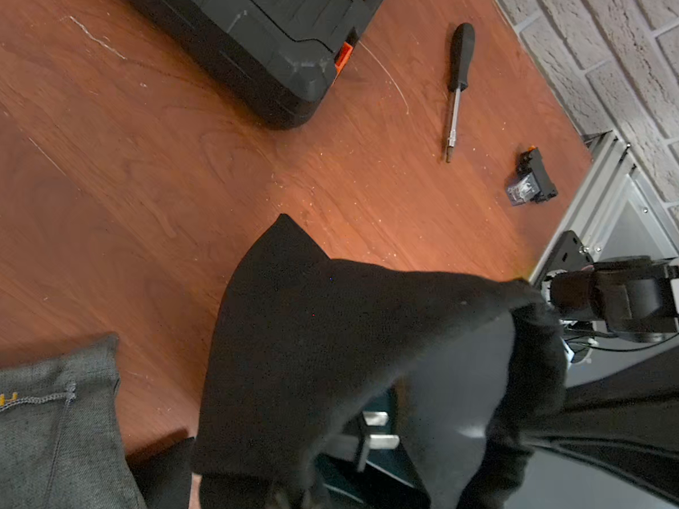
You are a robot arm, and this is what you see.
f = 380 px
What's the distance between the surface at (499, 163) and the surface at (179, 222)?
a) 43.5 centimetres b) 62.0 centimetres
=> a)
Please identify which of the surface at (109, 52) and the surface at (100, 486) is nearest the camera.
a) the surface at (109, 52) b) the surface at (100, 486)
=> b)
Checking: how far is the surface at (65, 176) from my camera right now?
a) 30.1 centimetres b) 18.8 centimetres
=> a)
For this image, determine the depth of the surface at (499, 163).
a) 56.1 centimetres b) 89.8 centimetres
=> a)
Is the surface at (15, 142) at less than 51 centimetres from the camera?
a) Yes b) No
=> a)
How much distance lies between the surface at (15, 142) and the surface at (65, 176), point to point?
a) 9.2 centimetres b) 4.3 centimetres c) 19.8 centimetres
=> b)
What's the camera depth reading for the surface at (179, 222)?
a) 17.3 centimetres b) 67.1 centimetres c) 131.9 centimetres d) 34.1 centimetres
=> d)
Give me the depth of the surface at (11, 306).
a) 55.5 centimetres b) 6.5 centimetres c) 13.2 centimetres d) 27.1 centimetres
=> d)
